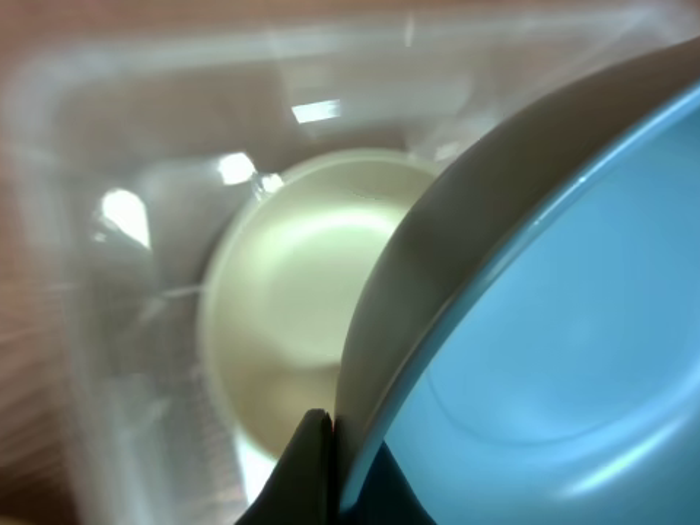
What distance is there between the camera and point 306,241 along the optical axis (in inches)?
10.26

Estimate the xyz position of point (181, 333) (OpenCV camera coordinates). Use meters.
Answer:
(-0.101, 0.042, 0.281)

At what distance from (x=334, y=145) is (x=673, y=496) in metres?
0.241

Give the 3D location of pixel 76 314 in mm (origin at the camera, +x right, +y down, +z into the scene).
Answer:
(-156, 30, 266)

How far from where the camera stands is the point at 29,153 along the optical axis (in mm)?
258

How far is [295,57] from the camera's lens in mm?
295

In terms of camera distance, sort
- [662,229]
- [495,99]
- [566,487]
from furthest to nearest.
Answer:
[495,99] → [566,487] → [662,229]

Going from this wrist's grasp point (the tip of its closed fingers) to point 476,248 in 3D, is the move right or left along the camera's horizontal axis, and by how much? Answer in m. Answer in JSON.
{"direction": "right", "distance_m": 0.019}

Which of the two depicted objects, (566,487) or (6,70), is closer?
(566,487)

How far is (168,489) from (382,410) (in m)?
0.271

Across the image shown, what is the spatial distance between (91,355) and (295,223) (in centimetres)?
14.2

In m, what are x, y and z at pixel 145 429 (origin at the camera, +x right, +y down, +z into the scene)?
(-0.122, 0.099, 0.277)

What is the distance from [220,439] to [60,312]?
11.9 cm

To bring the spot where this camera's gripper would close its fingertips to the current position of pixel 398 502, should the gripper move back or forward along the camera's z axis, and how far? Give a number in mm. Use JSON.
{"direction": "back", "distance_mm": 35}

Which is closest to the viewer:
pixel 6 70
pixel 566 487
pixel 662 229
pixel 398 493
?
pixel 398 493

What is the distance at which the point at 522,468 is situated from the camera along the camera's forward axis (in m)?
0.143

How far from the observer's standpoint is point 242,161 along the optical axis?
28.7 centimetres

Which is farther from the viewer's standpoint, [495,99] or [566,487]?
[495,99]

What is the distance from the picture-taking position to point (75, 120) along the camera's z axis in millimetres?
264

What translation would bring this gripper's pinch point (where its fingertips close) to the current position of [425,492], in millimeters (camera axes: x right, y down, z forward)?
(23, 28, 32)

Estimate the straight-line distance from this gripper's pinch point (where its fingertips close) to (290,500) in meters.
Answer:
0.036

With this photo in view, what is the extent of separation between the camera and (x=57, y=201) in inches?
10.33

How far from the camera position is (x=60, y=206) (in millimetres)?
263

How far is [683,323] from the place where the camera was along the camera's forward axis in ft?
0.462

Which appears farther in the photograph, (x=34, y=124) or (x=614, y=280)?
(x=34, y=124)

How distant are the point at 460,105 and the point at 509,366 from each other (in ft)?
0.773
